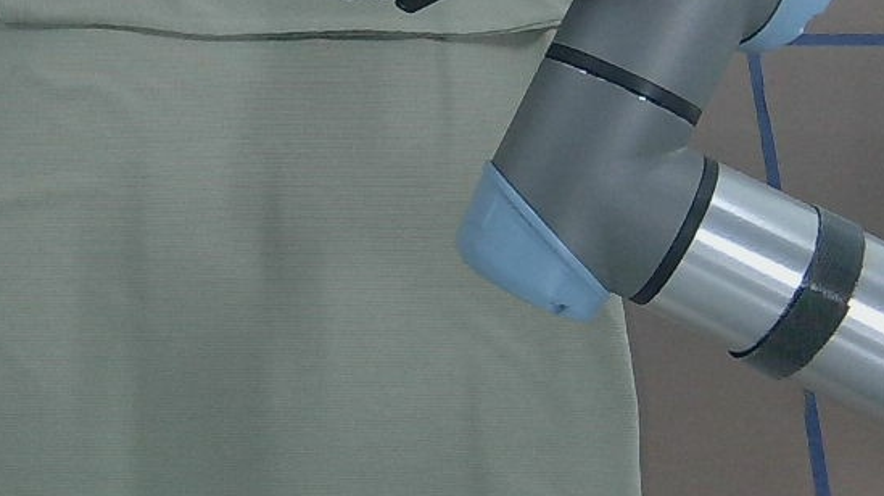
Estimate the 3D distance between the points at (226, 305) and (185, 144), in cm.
12.8
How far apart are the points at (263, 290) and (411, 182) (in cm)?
14.2
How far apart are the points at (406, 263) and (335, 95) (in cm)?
14.0
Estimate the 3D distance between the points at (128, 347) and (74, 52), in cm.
23.9
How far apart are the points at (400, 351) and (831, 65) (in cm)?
42.0
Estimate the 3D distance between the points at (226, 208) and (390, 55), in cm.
18.4
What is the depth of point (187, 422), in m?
0.790
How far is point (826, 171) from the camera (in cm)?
86.2
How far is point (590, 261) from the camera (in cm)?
50.0
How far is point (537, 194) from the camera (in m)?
0.499
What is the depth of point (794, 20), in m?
0.503
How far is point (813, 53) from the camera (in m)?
0.898
